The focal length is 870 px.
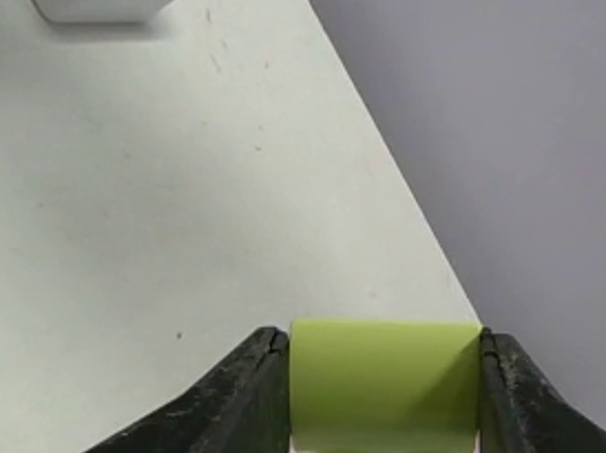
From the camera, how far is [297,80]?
0.72 metres

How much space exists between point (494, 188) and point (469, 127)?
62 mm

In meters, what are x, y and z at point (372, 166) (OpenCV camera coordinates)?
(0.061, -0.051, 0.752)

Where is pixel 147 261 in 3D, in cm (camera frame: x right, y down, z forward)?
(-8.5, 2.0, 49.4)

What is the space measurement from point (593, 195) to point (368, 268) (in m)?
0.23

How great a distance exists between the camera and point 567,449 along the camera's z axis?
87 mm

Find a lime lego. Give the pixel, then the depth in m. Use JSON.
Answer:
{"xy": [383, 385], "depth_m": 0.140}

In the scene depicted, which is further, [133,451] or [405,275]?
[405,275]

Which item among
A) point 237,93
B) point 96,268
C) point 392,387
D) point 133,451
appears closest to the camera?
point 133,451

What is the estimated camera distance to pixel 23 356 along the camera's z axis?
409mm

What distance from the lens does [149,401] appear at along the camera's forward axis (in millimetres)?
452

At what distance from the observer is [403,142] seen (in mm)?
837

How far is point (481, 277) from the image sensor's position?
0.83 m

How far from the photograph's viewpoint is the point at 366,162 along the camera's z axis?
0.74 metres

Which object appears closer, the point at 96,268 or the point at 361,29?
the point at 96,268

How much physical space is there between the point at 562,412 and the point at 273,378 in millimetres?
44

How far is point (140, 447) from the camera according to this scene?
9.4 centimetres

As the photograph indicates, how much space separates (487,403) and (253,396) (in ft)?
0.11
